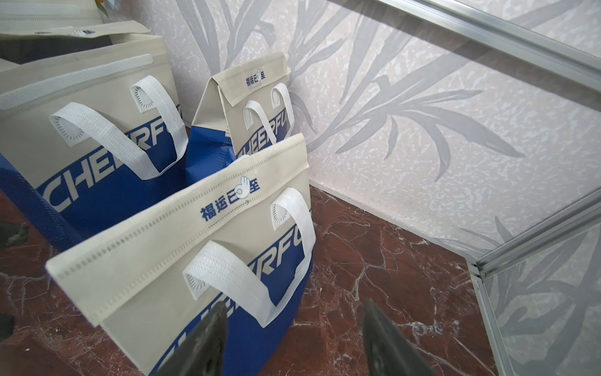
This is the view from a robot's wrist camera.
so is the white handle at [216, 268] left of the tool tip or what
Answer yes or no.
yes
how to center the jaws on the blue-and-cream non-woven fabric takeout bag at [245, 116]? left or right, up or down, how much
Report lengths in inches.
2.8 inches to the left, 1.6 inches up
How far is the white handle at [216, 268] beyond where the jaws currently end, along the gripper axis? Report lengths in inches.
1.9 inches
Along the approach vector, what's the offset from the TCP to the blue-and-cream non-woven fabric takeout bag at [245, 116]? Report lengths in inches.
9.6 inches
